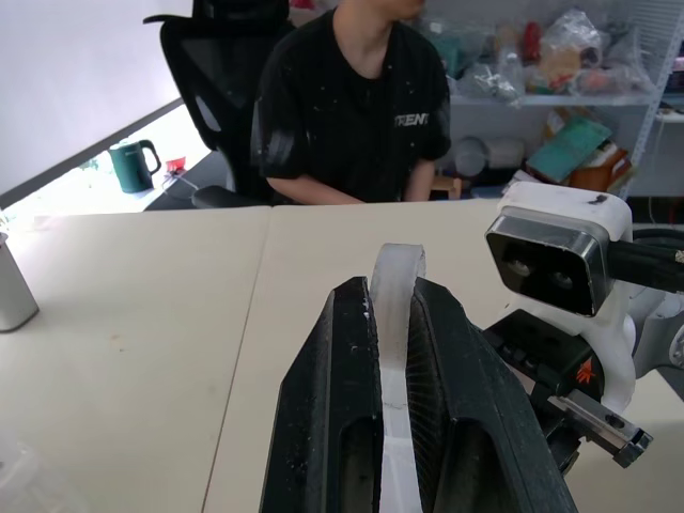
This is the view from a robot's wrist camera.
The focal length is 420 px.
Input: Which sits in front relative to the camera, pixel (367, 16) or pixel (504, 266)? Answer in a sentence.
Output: When pixel (367, 16) and pixel (504, 266) are compared by distance to the camera, the closer is pixel (504, 266).
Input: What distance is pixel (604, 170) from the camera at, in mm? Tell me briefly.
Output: The camera sees pixel (604, 170) at a depth of 1387 millimetres.
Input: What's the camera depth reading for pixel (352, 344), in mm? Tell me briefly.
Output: The camera sees pixel (352, 344) at a depth of 70 millimetres.
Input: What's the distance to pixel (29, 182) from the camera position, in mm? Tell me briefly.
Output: Pixel (29, 182) lies at roughly 911 millimetres from the camera.
